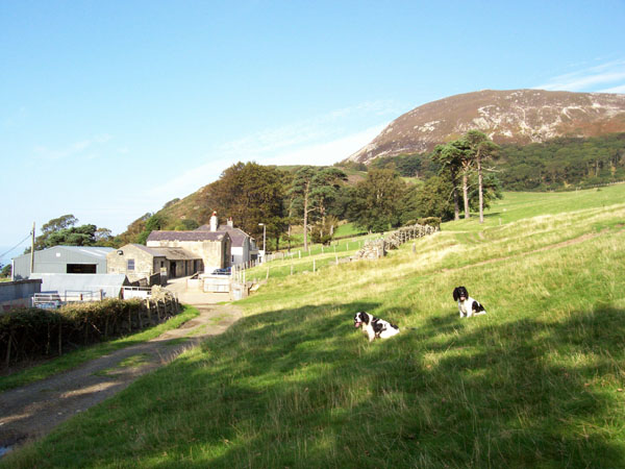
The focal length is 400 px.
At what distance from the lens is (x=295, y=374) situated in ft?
27.9

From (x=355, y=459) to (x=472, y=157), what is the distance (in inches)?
2453

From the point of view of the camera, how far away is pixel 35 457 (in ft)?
22.0

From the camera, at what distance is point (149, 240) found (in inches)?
2594

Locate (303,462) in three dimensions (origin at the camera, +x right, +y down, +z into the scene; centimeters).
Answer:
(-10, 262, 462)

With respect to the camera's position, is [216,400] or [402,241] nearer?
[216,400]

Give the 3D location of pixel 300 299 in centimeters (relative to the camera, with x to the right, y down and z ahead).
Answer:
(-77, 418, 2573)

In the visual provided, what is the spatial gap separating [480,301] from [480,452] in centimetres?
819

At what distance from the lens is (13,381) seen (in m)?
13.5

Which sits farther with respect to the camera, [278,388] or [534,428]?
[278,388]

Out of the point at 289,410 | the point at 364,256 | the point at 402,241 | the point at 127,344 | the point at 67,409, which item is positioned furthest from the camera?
the point at 402,241

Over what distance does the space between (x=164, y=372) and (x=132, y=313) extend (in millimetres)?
14179

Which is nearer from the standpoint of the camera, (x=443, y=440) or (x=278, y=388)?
(x=443, y=440)

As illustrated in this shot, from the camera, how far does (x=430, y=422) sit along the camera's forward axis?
16.3 ft

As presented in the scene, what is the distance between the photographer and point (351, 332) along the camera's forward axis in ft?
37.6

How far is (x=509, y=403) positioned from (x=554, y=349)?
1.94m

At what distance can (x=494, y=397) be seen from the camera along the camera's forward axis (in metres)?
5.27

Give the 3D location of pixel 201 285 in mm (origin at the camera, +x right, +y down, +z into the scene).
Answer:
(-12655, 5763, 45688)

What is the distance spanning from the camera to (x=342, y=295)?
878 inches

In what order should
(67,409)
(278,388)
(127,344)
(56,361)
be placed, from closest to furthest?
(278,388)
(67,409)
(56,361)
(127,344)

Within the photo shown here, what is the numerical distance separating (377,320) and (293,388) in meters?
3.57

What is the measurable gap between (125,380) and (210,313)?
1745 cm

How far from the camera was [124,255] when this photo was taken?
53594 millimetres
